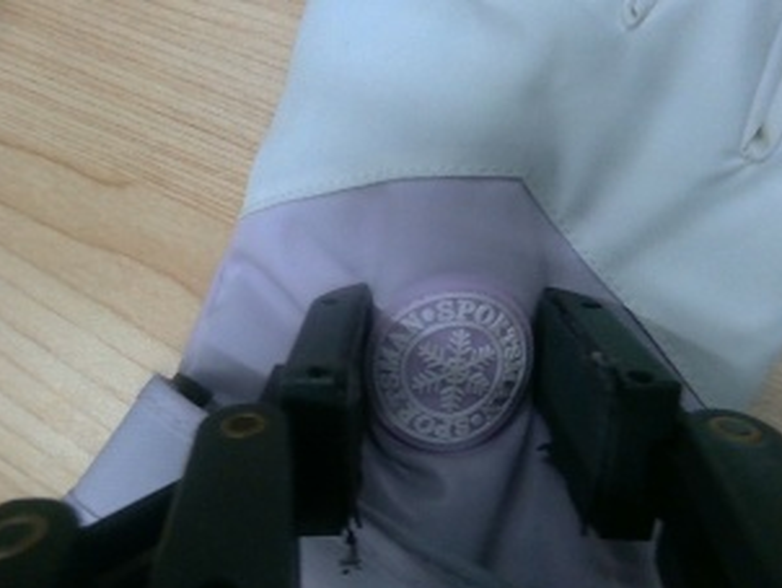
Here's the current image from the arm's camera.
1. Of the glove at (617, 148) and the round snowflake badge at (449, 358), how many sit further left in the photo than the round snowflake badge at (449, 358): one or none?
none
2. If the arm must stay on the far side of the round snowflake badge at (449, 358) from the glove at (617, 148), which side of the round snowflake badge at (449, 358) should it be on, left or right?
left
